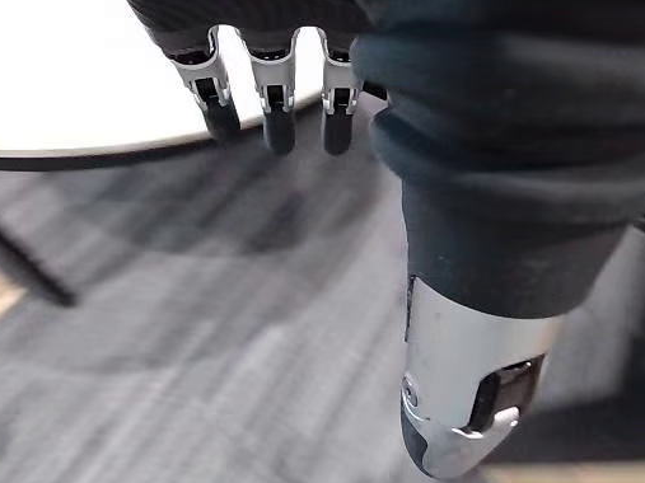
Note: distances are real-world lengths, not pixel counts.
What's the as-the-crow-flies distance from the spot at pixel (299, 23) to the spot at pixel (448, 172)?
The distance is about 2.1 inches.

distance from camera to the spot at pixel (411, 243)?
Depth: 3.1 inches.

Depth estimate for the spot at pixel (416, 174), please.
The depth is 2.6 inches.

